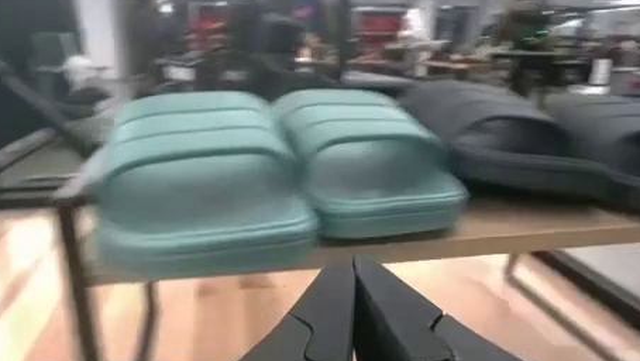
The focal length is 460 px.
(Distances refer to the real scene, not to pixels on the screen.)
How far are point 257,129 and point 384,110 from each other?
0.278 ft

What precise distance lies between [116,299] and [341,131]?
0.334m

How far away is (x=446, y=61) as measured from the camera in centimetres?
537.2

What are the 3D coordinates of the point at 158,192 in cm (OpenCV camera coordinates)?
(-6.6, 0.5, 18.4)

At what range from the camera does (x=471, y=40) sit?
527.6 cm

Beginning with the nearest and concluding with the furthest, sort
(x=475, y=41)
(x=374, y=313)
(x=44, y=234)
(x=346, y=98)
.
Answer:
(x=374, y=313) → (x=346, y=98) → (x=44, y=234) → (x=475, y=41)

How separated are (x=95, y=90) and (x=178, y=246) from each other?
4.990m

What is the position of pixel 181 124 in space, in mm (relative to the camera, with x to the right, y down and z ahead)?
(-65, -26, 211)

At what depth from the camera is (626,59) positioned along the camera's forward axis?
501.6cm

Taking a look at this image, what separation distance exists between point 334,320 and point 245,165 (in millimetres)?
132

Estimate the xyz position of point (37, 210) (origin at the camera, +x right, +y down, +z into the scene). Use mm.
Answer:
(-422, 45, 665)

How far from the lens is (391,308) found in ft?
0.250

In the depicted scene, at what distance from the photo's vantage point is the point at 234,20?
64.0cm

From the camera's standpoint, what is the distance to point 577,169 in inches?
10.17

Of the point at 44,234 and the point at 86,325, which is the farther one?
the point at 44,234

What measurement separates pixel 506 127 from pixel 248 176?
177 millimetres

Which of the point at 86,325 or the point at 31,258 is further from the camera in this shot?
the point at 31,258

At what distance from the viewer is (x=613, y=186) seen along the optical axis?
0.843 feet

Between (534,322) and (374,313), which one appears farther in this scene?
(534,322)

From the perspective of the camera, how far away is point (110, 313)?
418 mm

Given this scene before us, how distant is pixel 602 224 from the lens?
24.6cm

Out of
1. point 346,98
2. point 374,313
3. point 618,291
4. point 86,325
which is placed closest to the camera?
point 374,313

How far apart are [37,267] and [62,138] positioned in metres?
0.231
